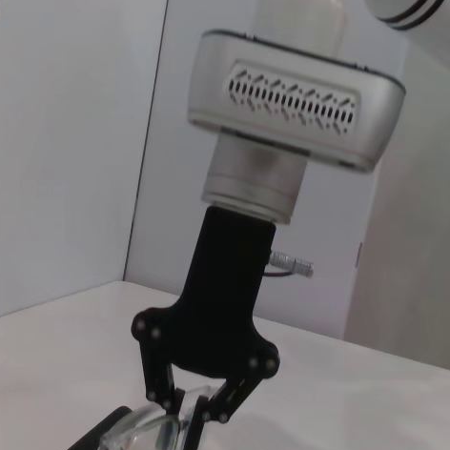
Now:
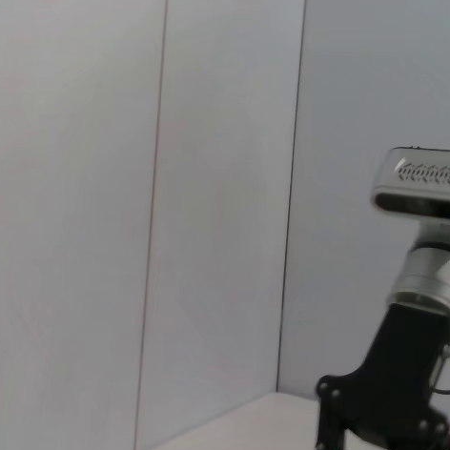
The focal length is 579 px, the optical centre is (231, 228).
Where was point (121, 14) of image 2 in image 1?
out of view
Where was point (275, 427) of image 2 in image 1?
[115, 312]
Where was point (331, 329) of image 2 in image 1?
[184, 222]
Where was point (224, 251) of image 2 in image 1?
[76, 126]
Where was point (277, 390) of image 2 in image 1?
[124, 279]
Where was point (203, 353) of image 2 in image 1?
[43, 233]
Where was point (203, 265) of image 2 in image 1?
[49, 138]
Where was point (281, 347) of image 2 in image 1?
[132, 237]
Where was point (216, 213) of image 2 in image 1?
[69, 81]
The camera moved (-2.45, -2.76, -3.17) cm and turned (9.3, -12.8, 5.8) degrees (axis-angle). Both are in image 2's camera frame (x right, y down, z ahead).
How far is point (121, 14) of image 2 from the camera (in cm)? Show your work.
Same point in image 1: out of view, so can't triangulate
Depth ≈ 62.9 cm
